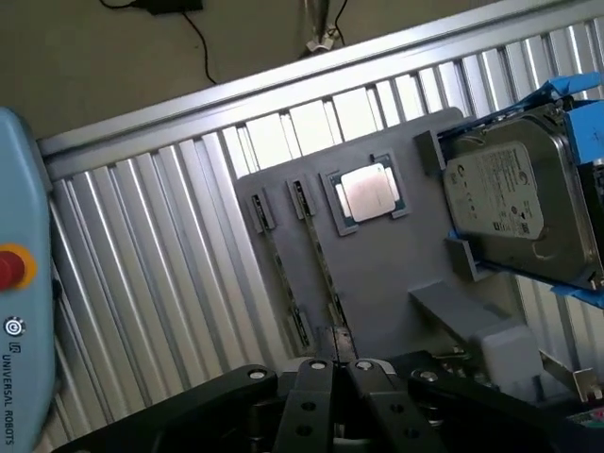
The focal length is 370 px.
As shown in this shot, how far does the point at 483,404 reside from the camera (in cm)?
8.7

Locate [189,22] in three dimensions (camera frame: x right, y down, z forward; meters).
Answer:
(-0.345, -0.644, 1.135)

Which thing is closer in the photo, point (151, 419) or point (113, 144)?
point (151, 419)

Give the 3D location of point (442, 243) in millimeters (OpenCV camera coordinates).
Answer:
(125, 12, 330)

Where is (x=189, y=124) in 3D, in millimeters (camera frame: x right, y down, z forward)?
(-99, -94, 326)

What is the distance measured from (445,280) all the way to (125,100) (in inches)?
45.66

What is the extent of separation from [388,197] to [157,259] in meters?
0.212

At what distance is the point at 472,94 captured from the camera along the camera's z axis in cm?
32.8

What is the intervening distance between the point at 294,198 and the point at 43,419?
288mm

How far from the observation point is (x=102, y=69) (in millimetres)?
1148

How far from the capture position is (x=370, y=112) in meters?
0.327

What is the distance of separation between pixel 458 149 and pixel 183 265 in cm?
25.0

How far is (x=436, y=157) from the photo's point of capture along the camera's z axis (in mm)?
287

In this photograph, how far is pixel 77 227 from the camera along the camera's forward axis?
0.332 m

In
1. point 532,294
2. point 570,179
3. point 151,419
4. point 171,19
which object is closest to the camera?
point 151,419

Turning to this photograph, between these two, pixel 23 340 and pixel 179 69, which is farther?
pixel 179 69

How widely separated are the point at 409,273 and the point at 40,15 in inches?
55.26

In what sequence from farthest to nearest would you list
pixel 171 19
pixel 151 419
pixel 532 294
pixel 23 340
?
1. pixel 171 19
2. pixel 532 294
3. pixel 23 340
4. pixel 151 419

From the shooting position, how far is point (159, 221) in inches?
13.13

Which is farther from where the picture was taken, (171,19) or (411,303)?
(171,19)

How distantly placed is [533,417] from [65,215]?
36.7 cm

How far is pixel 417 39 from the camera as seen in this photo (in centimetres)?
32.2

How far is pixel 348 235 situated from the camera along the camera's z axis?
0.328m
